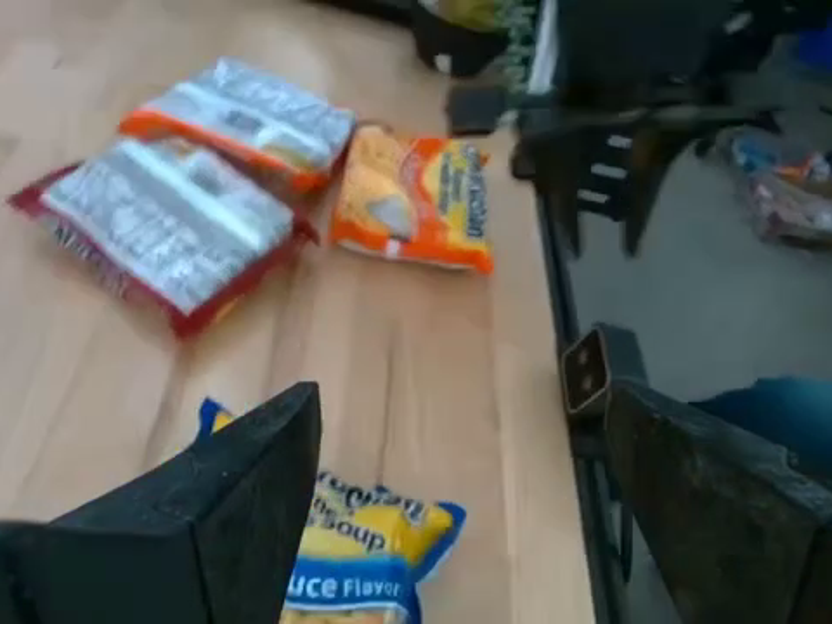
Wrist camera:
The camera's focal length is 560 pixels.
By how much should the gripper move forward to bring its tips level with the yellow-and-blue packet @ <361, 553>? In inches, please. Roughly 3.2 inches.
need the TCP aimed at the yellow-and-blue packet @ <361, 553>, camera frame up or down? Down.
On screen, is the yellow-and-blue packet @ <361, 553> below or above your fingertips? Below.
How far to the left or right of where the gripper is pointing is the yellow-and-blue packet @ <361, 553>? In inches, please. Left: 1.3 inches.
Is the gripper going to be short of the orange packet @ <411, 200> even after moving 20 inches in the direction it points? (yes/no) No.
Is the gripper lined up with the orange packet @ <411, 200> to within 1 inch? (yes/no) Yes.
